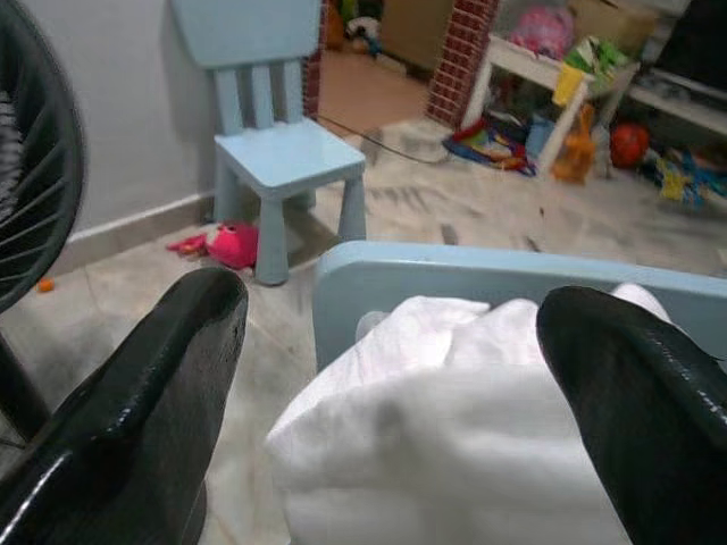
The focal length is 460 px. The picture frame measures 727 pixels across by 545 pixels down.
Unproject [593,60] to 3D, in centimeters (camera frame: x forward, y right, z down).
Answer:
(159.0, 78.9, -73.6)

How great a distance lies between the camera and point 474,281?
0.304 metres

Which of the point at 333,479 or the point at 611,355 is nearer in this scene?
the point at 611,355

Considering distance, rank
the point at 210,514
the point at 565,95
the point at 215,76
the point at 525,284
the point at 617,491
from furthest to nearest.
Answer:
the point at 565,95 > the point at 215,76 > the point at 210,514 > the point at 525,284 > the point at 617,491

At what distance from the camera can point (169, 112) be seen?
1.050m

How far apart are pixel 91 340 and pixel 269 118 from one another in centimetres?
65.4

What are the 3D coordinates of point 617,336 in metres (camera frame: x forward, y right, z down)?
(0.076, 0.041, 0.011)

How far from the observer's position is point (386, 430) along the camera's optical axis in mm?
203

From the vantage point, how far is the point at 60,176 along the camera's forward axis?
322 mm

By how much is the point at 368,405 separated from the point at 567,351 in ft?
0.436

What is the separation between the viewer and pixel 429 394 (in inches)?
7.27

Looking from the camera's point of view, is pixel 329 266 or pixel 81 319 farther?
pixel 81 319

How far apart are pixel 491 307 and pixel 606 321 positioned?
0.232 metres

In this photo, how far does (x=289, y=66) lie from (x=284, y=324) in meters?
0.635

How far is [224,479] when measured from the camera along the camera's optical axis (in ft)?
2.701

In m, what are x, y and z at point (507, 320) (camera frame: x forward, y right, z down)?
(0.229, 0.070, 0.024)

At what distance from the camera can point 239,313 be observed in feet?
0.322

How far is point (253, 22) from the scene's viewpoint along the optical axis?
1028 millimetres

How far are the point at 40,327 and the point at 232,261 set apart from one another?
415 mm

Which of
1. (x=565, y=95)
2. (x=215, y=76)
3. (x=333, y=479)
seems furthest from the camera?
(x=565, y=95)

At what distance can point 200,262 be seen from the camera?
3.825ft

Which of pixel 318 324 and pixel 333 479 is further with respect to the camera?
pixel 318 324
